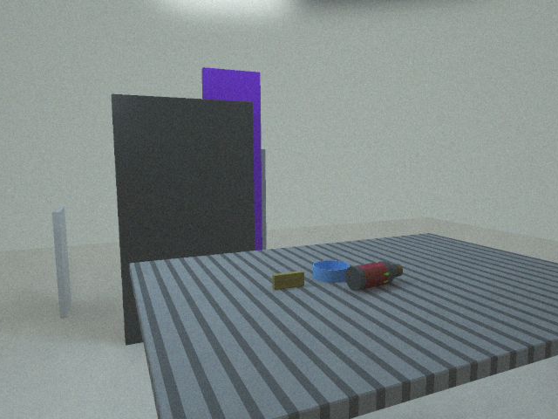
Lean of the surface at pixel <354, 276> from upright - 1 degree
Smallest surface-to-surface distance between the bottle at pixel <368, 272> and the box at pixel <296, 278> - 3.7 in
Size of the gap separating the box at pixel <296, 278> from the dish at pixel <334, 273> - 1.9 in
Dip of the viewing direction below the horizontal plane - 7 degrees
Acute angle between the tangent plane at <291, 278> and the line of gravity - 1 degree
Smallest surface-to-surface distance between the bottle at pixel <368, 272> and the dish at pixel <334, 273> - 1.4 in
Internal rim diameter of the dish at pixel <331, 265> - 3.5 in
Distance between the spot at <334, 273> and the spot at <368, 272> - 3.8 in
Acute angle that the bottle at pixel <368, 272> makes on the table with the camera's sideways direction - 29 degrees
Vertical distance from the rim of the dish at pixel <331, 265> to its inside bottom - 1.1 in
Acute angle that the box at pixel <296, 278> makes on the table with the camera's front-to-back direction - 67 degrees
